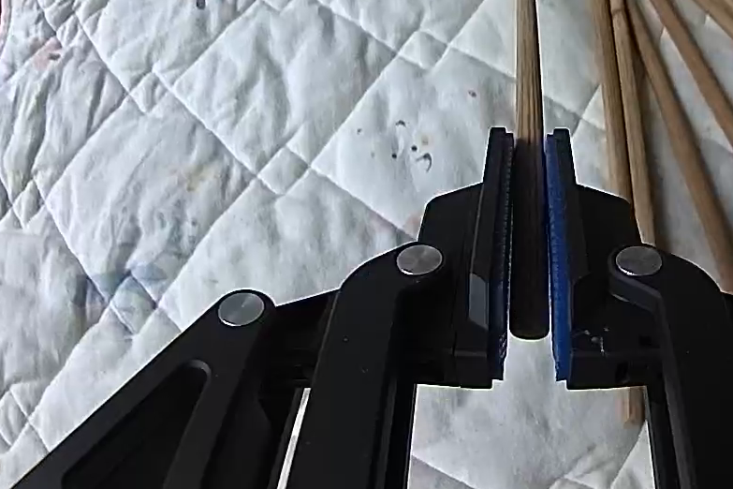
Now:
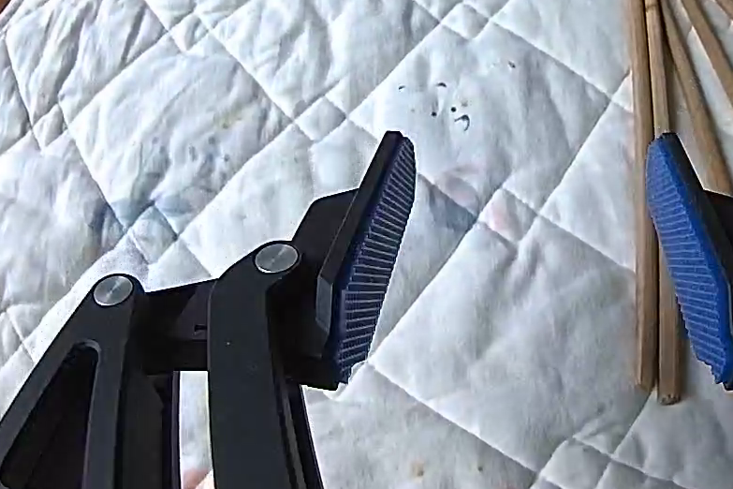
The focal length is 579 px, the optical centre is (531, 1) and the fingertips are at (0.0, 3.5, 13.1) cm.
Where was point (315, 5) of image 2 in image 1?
[269, 50]
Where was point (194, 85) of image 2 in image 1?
[156, 148]
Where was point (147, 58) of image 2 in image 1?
[110, 124]
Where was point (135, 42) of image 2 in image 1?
[98, 109]
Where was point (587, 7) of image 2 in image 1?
[549, 20]
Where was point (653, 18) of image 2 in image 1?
[621, 22]
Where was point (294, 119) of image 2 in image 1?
[256, 174]
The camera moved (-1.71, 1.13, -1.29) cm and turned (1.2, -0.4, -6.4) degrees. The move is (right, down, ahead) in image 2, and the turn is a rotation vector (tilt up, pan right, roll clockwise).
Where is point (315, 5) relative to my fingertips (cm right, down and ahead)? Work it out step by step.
Same point in image 1: (269, 50)
Lens distortion: too large to triangulate
Estimated depth ≈ 23.8 cm
Right of the camera ≈ -9.3 cm
Down from the camera ≈ 0.2 cm
Offset = (right, down, depth) − fingertips = (-9.3, 0.2, 23.8) − (0.0, 3.5, 13.1) = (-9.3, -3.3, 10.7) cm
Between the fingers? no
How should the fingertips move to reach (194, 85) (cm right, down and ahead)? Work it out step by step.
Same point in image 1: (156, 148)
Lens distortion: too large to triangulate
Estimated depth ≈ 19.6 cm
Right of the camera ≈ -13.1 cm
Down from the camera ≈ 3.3 cm
Offset = (right, down, depth) − fingertips = (-13.1, 3.3, 19.6) − (0.0, 3.5, 13.1) = (-13.1, -0.2, 6.5) cm
Between the fingers? no
